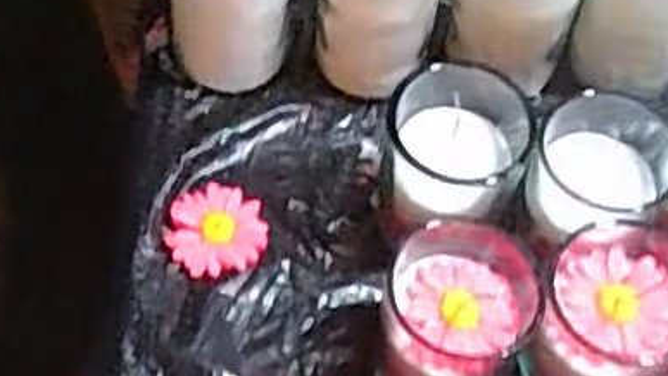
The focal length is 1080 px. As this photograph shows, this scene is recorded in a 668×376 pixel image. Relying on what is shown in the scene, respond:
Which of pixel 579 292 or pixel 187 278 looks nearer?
pixel 579 292

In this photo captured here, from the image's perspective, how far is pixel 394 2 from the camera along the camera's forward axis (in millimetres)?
560

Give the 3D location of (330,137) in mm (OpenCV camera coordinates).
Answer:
(-2, -29, 619)

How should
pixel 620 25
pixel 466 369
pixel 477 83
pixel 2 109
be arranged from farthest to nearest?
1. pixel 2 109
2. pixel 620 25
3. pixel 477 83
4. pixel 466 369

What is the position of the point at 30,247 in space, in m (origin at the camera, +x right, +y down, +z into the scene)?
(-0.464, 0.091, 1.658)

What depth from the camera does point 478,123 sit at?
55.5 cm

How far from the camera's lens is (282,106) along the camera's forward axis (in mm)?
623

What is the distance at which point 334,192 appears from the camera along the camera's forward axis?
0.599 meters

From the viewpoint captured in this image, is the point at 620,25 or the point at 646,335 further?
the point at 620,25

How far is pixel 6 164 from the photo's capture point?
1.603m

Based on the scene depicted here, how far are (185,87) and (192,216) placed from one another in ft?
0.299

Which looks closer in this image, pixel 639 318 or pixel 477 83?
pixel 639 318

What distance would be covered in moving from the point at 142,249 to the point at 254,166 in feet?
0.253

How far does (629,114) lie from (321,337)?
0.717 ft

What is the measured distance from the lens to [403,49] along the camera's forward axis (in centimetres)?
59.1

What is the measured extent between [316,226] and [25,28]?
1052 millimetres

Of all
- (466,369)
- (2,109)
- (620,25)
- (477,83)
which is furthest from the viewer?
(2,109)

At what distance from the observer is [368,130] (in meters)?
0.628

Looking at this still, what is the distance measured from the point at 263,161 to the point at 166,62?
9.2 centimetres

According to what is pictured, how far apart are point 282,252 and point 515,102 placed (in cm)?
14.6

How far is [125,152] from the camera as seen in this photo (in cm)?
157.4

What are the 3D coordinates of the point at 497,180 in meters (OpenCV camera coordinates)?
(0.079, -0.004, 0.517)

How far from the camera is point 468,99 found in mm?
558
